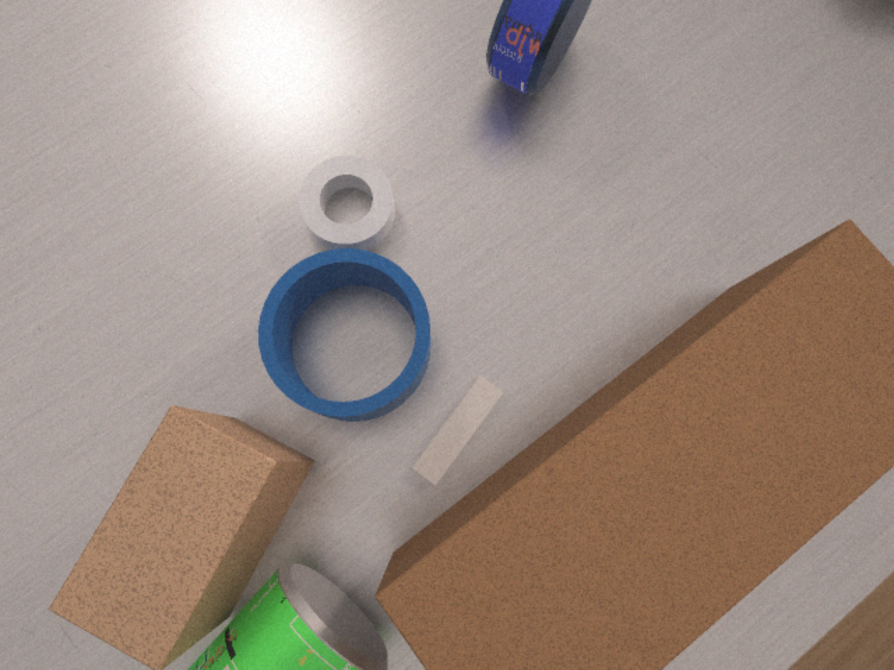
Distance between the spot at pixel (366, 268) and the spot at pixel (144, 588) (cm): 18.6
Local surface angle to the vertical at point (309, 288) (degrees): 0
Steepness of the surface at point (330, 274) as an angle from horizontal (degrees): 90
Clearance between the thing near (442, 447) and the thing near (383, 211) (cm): 10.4
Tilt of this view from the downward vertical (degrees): 11
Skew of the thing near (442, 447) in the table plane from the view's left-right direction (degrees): 53
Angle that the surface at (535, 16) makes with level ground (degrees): 39
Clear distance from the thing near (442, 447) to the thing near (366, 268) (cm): 2.6
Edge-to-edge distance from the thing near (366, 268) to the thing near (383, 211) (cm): 1.3
